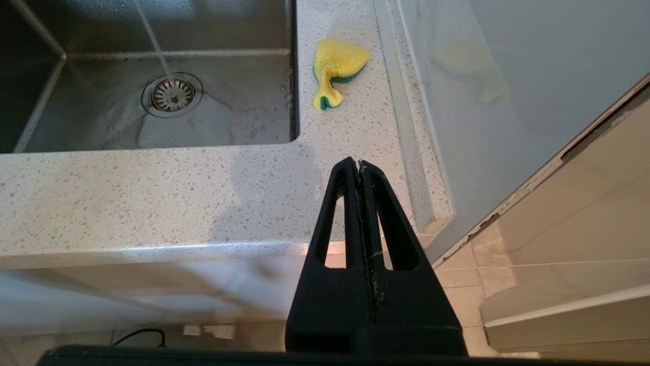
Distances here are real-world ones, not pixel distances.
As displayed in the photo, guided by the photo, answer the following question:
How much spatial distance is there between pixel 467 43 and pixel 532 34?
67 millimetres

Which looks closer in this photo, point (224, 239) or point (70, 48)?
point (224, 239)

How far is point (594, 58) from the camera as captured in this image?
0.13 metres

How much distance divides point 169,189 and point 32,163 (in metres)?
0.13

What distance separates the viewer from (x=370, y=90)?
14.36 inches

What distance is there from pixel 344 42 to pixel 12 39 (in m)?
0.60

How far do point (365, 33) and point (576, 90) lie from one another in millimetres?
314

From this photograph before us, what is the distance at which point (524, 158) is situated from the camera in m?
0.18

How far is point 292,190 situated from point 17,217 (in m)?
0.24

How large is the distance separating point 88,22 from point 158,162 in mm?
506

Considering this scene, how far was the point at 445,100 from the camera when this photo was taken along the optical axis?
268 mm

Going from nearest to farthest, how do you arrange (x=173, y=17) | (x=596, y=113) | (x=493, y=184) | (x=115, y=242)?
1. (x=596, y=113)
2. (x=493, y=184)
3. (x=115, y=242)
4. (x=173, y=17)

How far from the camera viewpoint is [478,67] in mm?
215

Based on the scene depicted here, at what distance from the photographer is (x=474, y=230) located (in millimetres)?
236

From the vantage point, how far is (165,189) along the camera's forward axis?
0.30 meters

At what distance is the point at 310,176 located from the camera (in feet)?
1.01

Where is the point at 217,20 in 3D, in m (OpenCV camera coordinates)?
(-0.214, -0.318, 0.627)

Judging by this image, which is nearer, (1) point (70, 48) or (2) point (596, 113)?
(2) point (596, 113)

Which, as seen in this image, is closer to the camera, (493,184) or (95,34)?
(493,184)

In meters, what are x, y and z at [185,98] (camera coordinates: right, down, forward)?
(-0.278, -0.168, 0.634)

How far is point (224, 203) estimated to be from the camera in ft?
0.96

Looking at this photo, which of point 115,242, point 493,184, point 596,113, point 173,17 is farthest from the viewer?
point 173,17

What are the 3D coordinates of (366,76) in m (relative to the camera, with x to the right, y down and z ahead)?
(0.044, -0.124, 0.374)
